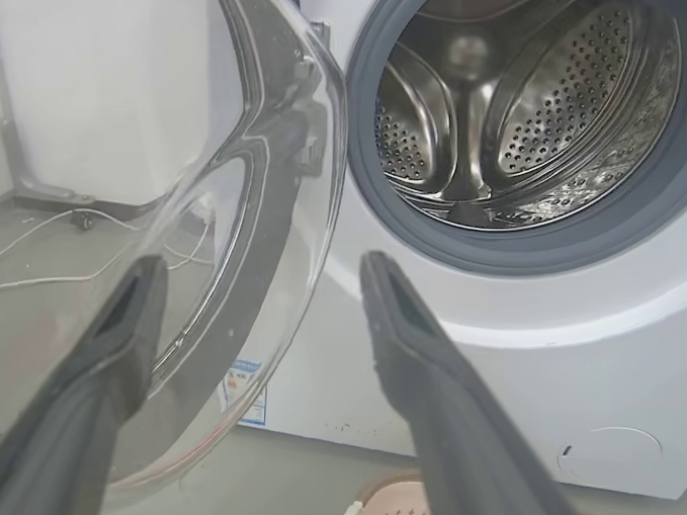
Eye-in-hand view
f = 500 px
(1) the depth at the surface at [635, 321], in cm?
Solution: 55.5
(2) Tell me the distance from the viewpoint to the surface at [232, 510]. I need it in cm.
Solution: 62.0
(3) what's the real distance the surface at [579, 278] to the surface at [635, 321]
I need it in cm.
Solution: 7.4
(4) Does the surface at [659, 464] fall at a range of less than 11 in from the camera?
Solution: no
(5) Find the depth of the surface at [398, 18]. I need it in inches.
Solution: 17.1
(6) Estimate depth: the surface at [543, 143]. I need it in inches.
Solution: 33.4
